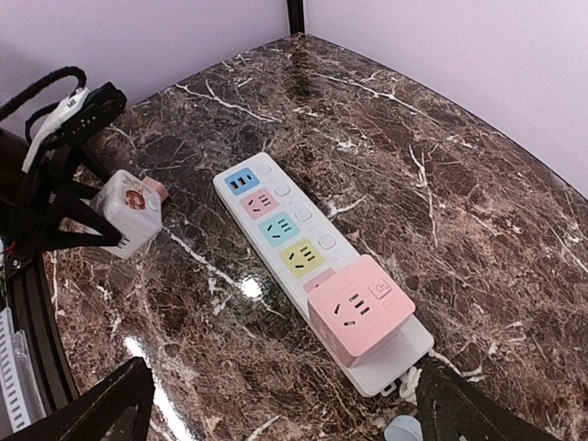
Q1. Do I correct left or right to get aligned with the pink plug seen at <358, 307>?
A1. right

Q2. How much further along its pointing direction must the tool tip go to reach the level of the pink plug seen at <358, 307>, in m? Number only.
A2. 0.103

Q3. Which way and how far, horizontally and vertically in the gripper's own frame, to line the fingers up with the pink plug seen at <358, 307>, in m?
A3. right by 0.050; down by 0.058

